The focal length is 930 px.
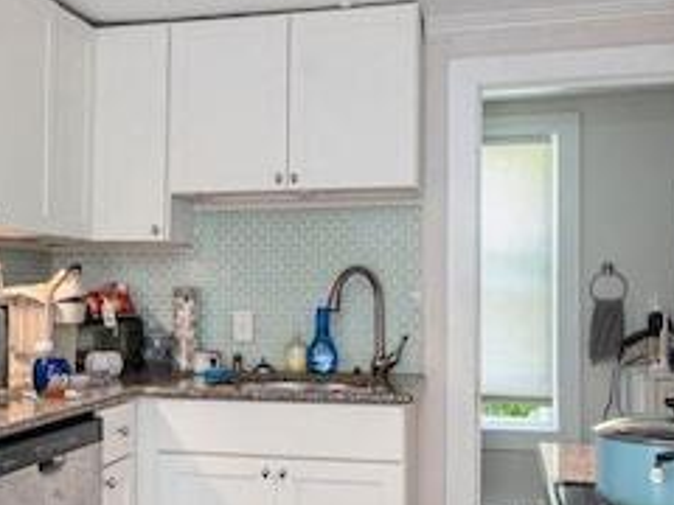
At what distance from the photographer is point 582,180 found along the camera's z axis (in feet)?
15.9

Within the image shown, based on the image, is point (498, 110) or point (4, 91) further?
point (498, 110)

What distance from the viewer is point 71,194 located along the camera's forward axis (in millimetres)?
3095

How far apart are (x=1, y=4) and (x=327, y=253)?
147 centimetres

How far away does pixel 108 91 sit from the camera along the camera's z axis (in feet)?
10.8

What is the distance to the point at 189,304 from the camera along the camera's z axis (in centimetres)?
349

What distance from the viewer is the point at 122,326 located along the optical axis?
3.39m

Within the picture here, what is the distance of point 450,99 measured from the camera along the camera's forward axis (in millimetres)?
3403

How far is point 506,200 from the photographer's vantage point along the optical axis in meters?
4.95

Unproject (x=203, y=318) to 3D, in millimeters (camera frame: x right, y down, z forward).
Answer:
(-525, 257, 3557)

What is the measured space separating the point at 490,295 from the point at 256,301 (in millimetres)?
1789

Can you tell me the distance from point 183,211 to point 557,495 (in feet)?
6.89

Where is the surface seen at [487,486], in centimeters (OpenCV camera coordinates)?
(74, 119, 482)

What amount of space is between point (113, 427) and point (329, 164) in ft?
3.71

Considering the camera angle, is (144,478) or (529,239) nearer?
(144,478)

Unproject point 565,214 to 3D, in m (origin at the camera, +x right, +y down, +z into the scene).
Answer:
(1.12, -0.18, 4.85)

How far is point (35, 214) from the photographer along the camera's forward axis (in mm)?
2829

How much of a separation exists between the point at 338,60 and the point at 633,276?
231cm

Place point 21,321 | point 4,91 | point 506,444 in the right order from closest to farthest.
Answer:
point 4,91 → point 21,321 → point 506,444

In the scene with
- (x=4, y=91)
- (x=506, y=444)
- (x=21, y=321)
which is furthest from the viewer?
(x=506, y=444)

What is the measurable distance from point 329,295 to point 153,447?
0.93 m

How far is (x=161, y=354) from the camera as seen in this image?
3.54 m
